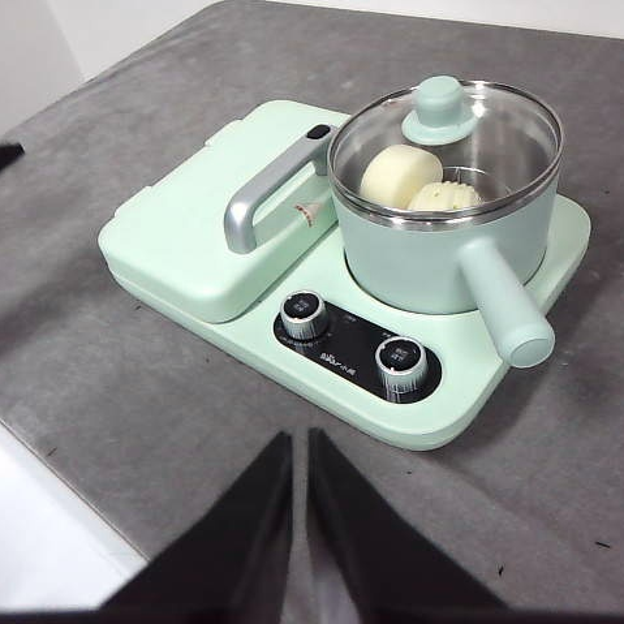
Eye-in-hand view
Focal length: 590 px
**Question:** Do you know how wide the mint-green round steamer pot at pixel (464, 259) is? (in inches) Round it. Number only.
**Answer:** 6

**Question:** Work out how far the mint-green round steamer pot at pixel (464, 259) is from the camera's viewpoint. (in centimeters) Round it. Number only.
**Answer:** 37

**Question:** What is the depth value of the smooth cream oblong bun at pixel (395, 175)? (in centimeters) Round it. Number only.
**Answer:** 42

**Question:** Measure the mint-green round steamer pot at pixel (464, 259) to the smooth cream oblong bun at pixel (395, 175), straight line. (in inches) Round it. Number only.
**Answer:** 4

